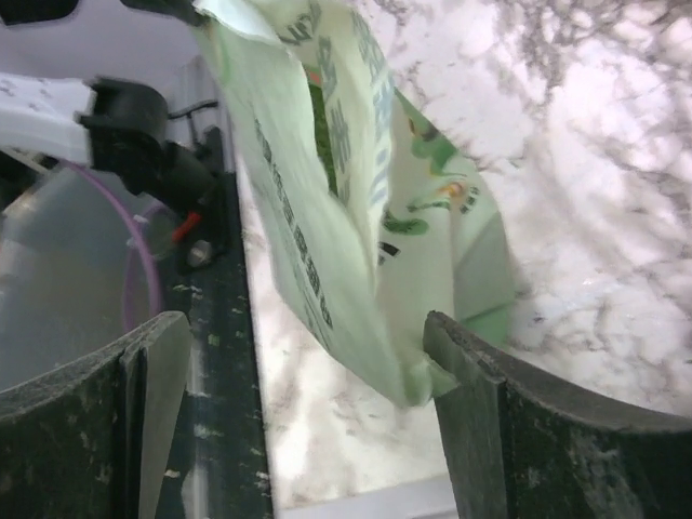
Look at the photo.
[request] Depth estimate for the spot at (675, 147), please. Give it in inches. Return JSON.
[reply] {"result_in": 11.2}
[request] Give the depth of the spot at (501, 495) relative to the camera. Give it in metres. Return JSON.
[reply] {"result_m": 0.085}
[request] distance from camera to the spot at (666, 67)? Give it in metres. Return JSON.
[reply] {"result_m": 0.308}
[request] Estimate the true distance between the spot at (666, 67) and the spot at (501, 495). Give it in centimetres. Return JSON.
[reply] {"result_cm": 32.8}
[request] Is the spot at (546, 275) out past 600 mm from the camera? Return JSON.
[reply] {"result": false}
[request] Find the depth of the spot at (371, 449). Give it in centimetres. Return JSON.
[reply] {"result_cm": 30.3}
